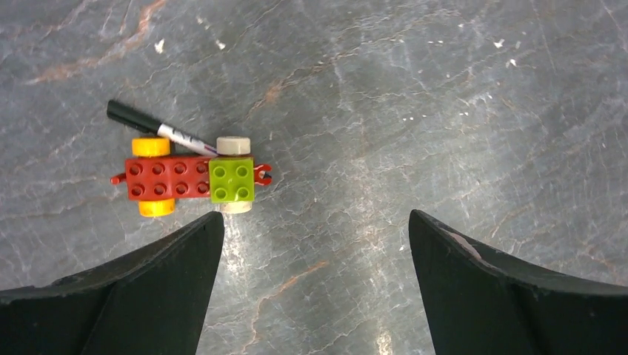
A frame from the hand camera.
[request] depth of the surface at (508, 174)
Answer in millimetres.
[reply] I'd say 344mm.
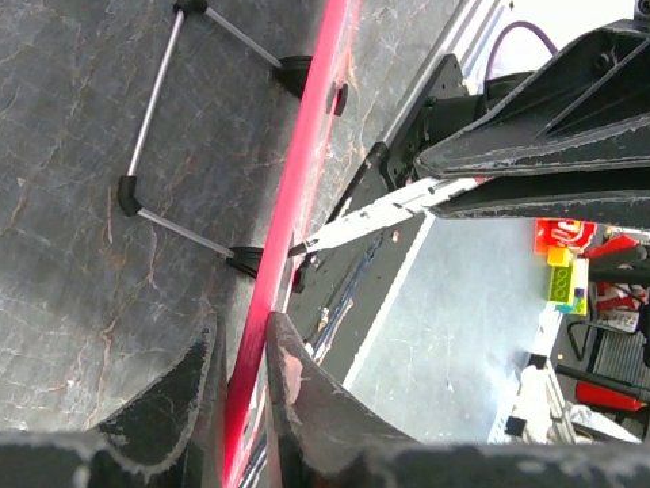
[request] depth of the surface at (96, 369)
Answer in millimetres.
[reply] I'd say 344mm.
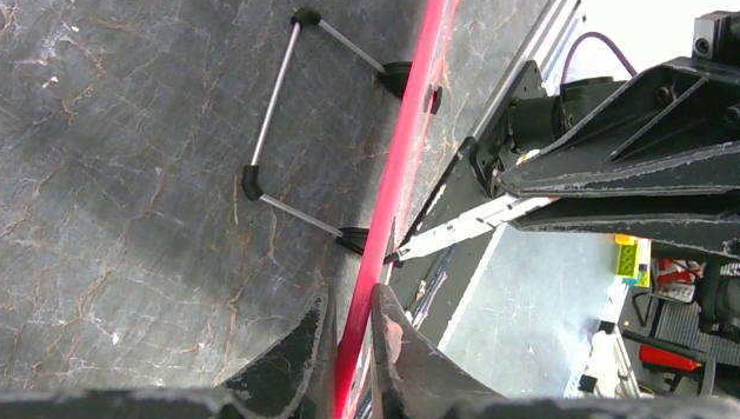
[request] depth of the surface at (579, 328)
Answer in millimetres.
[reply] I'd say 832mm.
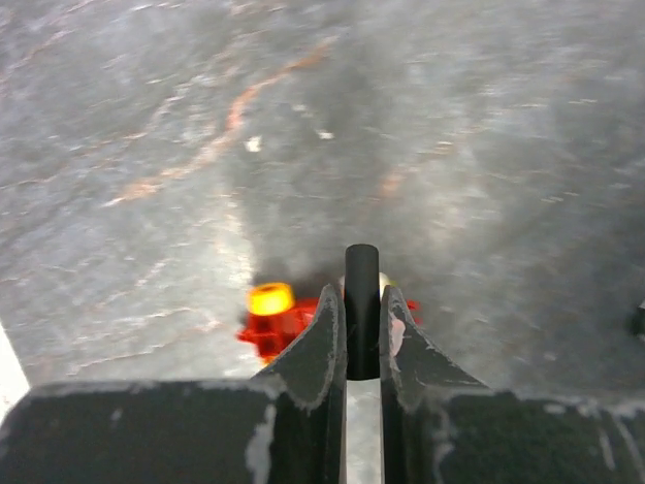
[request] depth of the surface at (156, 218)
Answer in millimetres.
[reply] I'd say 303mm.
